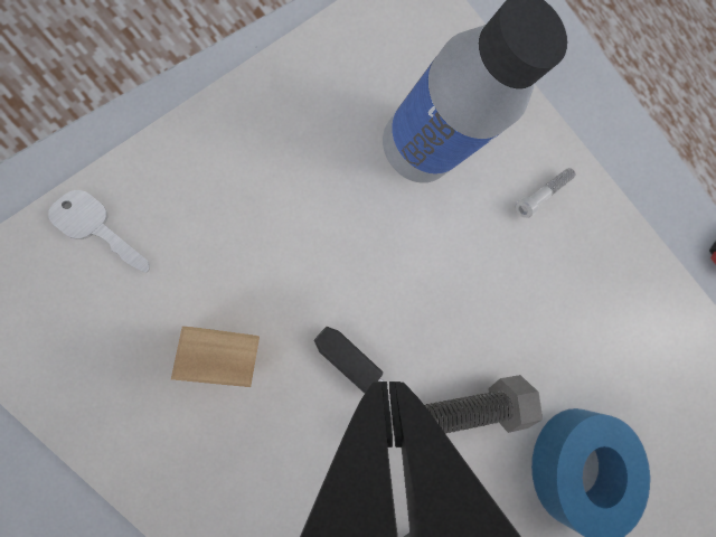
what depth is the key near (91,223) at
Looks like 18 cm.

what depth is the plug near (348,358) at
Looks like 20 cm.

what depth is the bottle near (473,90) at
Looks like 16 cm.

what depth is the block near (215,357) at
Looks like 16 cm.

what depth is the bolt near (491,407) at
Looks like 21 cm.

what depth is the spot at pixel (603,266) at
Looks like 27 cm.

